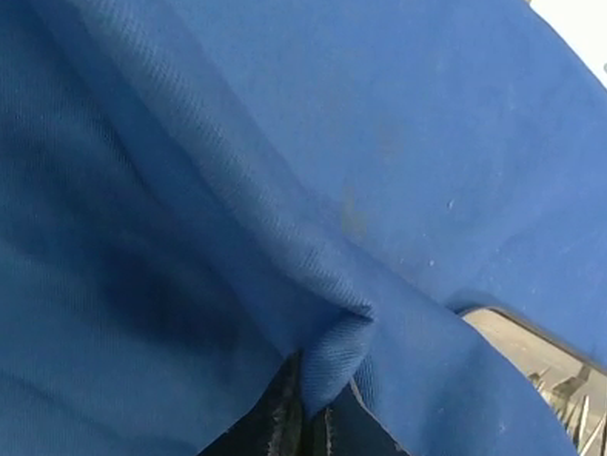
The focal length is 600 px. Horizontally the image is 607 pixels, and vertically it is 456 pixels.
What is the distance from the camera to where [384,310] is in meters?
0.215

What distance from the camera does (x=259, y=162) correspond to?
7.72 inches

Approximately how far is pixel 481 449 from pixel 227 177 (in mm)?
166

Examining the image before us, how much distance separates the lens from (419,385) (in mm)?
229

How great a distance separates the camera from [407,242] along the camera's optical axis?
0.237m

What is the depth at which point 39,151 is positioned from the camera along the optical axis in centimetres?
16.1

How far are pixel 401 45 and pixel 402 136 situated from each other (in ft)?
0.110

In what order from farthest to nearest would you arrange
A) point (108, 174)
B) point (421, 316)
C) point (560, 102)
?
point (560, 102) → point (421, 316) → point (108, 174)

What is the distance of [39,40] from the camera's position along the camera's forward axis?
155mm

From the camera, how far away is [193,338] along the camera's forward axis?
0.188 metres

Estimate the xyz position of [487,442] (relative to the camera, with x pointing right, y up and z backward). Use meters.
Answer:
(0.077, -0.090, -0.242)

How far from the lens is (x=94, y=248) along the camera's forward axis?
0.170 meters

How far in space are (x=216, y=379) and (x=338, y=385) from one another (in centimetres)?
8.6

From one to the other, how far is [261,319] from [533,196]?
153 mm

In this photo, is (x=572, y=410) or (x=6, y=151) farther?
(x=572, y=410)

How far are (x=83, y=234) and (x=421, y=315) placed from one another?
0.407 feet

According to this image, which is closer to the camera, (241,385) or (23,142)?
(23,142)

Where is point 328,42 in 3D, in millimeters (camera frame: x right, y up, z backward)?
(9, 64, -211)

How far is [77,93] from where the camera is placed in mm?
161

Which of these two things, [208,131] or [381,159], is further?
[381,159]

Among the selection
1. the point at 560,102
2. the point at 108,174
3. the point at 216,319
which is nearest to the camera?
the point at 108,174

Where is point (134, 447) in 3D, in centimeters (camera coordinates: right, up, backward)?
(-5.2, -6.7, -18.4)

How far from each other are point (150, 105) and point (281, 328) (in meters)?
0.077
